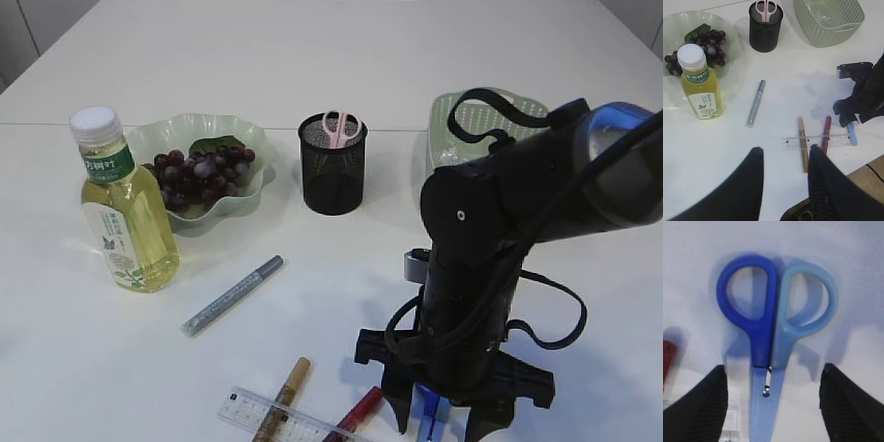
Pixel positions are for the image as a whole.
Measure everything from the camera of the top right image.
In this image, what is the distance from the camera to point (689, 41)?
0.553m

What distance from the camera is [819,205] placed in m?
0.094

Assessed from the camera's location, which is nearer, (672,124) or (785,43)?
(672,124)

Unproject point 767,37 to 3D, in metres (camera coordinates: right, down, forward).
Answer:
(-0.014, -0.184, 0.569)

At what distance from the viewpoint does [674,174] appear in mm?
471

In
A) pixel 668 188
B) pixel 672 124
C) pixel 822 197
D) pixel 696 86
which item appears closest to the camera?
pixel 822 197

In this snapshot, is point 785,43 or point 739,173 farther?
point 785,43

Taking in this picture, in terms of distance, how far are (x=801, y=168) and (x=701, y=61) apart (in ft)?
1.008

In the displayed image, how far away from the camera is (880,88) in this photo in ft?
1.297

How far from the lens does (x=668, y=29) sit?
56.0 cm

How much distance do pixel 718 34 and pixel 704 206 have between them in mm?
530

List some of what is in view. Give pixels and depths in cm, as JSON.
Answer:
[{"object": "pale green basket", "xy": [827, 21], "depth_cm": 66.2}]

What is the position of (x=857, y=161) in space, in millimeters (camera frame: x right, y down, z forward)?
(194, 119, 525)

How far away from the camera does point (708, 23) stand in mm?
584

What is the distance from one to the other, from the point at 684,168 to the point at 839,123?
35.5 cm

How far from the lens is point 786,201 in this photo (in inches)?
18.69

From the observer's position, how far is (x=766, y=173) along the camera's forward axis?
49.1cm

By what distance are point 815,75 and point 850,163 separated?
24.4cm
